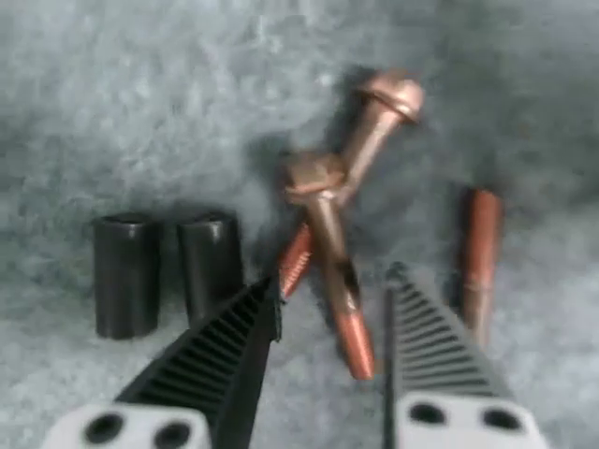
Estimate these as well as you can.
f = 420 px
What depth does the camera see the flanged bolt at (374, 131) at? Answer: About 11.9cm
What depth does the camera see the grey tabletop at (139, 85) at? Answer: About 12.6cm
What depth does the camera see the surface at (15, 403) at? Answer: About 13.8cm
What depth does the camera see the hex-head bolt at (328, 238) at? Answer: About 12.5cm
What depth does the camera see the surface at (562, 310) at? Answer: About 13.7cm
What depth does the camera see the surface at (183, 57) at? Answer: About 12.6cm
